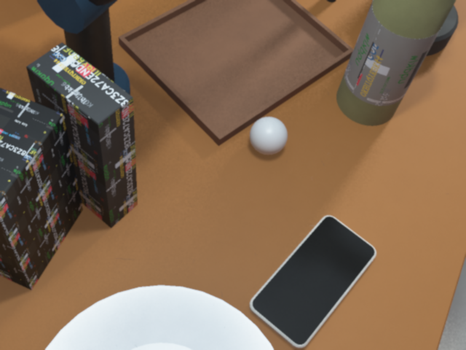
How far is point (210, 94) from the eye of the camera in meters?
0.752

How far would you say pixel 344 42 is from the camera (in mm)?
807

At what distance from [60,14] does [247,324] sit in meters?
0.338

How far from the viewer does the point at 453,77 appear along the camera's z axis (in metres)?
0.815

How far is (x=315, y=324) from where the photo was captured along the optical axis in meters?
0.611

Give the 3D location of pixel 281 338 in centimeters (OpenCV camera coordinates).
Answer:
(4.7, 15.9, 60.8)

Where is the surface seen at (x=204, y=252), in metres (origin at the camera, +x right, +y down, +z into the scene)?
(-0.030, 0.080, 0.646)

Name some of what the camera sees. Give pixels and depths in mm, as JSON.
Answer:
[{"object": "ball", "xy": [268, 135], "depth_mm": 685}, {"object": "box", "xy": [92, 129], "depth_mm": 508}]

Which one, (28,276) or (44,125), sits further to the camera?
(28,276)

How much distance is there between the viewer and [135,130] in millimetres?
716

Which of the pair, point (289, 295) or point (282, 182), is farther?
point (282, 182)

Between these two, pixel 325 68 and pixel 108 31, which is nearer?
pixel 108 31

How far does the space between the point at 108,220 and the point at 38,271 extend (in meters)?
0.084

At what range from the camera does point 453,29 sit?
81.5cm

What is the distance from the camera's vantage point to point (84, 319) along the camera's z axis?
57.5 cm

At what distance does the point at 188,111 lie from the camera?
28.79 inches

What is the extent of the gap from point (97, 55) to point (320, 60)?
11.89 inches

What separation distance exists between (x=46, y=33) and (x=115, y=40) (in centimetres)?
8.5
